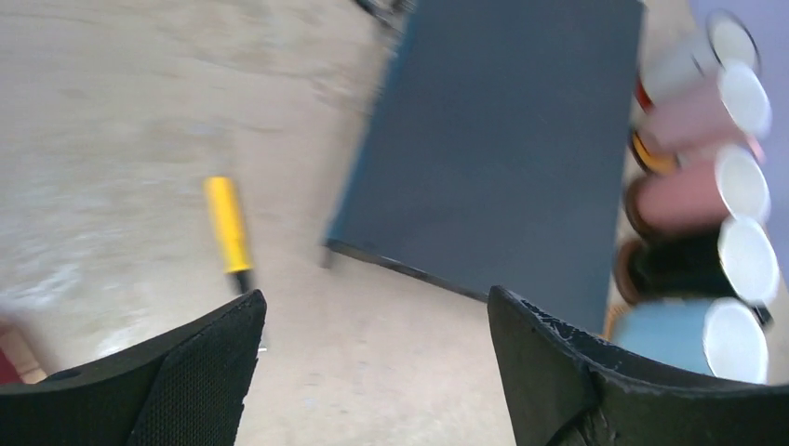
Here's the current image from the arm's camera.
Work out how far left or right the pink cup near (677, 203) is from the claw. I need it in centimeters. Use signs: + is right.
31.9
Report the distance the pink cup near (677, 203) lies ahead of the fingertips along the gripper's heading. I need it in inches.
9.3
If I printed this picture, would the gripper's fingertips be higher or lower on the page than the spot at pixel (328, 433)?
higher
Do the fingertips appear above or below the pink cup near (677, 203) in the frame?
below
